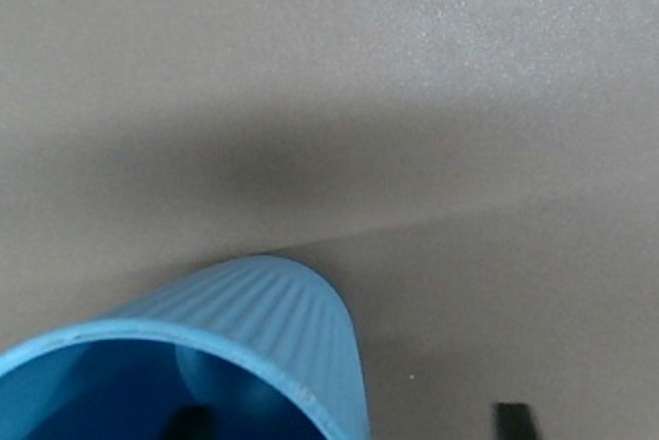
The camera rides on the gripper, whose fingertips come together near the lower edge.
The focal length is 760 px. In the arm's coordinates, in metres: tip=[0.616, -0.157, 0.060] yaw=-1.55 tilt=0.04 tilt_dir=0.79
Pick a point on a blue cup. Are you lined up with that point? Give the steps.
Blue cup: at (48, 433)
Going straight down, the gripper lands at: (368, 356)
Gap right in the image ≈ -0.068 m
Gap up in the image ≈ -0.001 m
Image right, in the arm's axes = (cos(yaw), sin(yaw)) = (cos(-1.55), sin(-1.55)) = (0.021, -1.000)
Image up, in the arm's axes = (-sin(yaw), cos(yaw)) = (1.000, 0.021)
Move = gap right × image right + gap up × image up = -0.068 × (0.021, -1.000) + (-0.001) × (1.000, 0.021) = (-0.002, 0.068) m
New position = tip + move = (0.616, -0.157) + (-0.002, 0.068) = (0.614, -0.089) m
Distance to move = √((-0.002)² + 0.068²) = 0.068 m
Lined up (within 0.02 m)? 0.068 ≥ 0.02, so no
